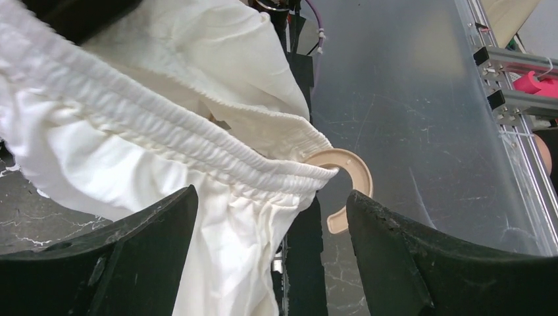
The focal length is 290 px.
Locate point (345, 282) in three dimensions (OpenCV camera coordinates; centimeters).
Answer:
(9.3, 15.8, 36.9)

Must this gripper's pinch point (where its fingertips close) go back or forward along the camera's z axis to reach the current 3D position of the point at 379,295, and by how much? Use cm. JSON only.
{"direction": "back", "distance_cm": 4.7}

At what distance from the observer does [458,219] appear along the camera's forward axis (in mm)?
448

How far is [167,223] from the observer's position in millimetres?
109

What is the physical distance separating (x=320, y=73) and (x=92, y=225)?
1.308 ft

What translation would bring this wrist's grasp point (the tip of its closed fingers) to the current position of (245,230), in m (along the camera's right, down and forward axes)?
(-0.020, 0.035, 0.067)

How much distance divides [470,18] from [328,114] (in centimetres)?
49.2

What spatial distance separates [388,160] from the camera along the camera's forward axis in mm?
455

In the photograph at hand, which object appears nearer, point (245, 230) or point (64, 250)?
point (64, 250)

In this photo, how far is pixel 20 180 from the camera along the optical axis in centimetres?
32.3

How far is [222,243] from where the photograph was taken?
0.216 m

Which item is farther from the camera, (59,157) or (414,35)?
(414,35)

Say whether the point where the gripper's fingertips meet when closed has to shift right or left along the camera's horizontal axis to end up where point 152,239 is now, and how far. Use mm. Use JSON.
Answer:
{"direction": "left", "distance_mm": 39}

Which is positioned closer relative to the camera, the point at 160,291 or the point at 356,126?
the point at 160,291

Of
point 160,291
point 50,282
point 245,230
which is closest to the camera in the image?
point 50,282

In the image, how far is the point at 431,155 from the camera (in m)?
0.480

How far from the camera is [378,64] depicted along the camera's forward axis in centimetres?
52.6

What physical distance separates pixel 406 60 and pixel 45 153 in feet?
1.919

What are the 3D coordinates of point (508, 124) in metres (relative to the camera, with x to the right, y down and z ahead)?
(0.466, -0.072, 0.558)

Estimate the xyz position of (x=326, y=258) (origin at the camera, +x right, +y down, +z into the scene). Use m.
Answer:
(0.069, 0.128, 0.374)

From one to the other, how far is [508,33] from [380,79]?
3.164ft

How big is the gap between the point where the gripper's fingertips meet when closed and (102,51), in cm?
13.0

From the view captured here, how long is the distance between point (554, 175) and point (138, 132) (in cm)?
80.2

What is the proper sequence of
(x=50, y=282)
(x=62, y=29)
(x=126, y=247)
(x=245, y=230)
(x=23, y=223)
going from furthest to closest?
1. (x=23, y=223)
2. (x=245, y=230)
3. (x=62, y=29)
4. (x=126, y=247)
5. (x=50, y=282)

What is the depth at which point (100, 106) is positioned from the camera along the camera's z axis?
14.6 centimetres

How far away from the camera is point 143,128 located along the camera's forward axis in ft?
0.525

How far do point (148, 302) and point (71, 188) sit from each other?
0.324 ft
